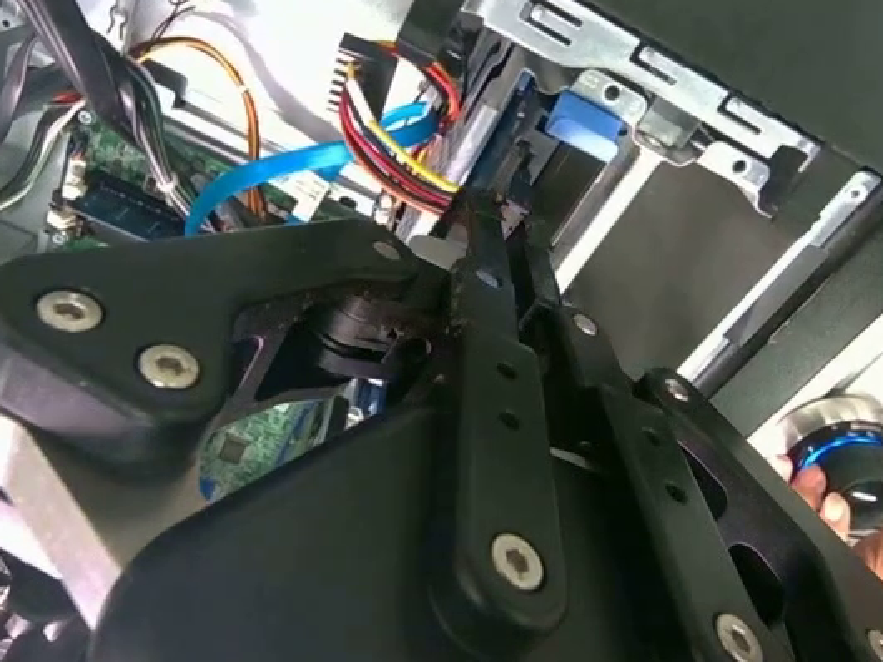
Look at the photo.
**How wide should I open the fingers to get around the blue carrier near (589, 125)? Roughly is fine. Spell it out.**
One centimetre.

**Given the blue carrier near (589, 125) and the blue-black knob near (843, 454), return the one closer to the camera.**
The blue carrier.

